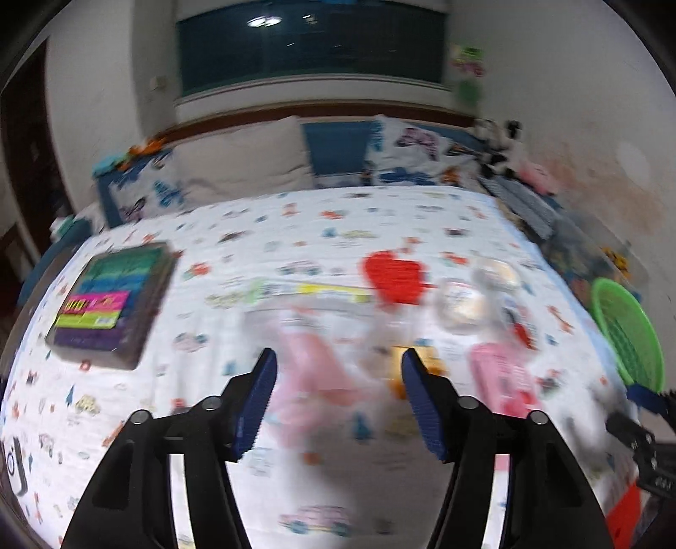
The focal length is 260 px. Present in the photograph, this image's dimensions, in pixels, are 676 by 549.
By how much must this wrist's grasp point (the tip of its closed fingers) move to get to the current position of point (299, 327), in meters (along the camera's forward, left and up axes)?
(0.057, 0.027, 0.005)

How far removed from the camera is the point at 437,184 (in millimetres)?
1062

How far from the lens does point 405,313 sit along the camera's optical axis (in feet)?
0.772

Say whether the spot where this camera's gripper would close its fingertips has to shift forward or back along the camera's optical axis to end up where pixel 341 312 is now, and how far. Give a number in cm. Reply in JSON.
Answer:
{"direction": "forward", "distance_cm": 7.4}

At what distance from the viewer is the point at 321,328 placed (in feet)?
0.656

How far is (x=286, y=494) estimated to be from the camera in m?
0.152

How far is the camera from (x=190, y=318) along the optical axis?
284mm

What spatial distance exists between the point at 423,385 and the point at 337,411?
0.467 ft

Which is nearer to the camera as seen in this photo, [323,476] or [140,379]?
[323,476]

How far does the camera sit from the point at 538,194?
35.44 inches

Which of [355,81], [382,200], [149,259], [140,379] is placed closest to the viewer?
[140,379]

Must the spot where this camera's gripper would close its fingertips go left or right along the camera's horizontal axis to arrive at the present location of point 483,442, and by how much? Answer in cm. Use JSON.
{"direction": "right", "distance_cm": 4.1}

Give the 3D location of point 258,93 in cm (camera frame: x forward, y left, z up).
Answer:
(137.2, 54.1, 134.2)

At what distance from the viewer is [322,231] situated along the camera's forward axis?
0.405 m

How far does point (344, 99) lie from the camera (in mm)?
1435

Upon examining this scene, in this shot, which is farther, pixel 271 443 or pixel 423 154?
pixel 423 154

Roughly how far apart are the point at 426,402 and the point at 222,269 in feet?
1.100

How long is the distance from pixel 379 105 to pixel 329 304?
4.917ft

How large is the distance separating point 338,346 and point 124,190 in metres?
1.393

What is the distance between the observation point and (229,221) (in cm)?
44.2

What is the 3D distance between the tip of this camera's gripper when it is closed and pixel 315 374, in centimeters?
5.7

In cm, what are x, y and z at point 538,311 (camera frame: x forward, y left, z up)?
(27.9, -27.7, -3.3)

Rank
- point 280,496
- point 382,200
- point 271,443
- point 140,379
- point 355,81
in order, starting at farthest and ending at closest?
1. point 355,81
2. point 382,200
3. point 140,379
4. point 271,443
5. point 280,496

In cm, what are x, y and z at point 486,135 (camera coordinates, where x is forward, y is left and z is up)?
(107.1, -81.2, 82.8)

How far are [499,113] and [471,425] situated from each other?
5.838 ft

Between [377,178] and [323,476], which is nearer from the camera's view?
[323,476]
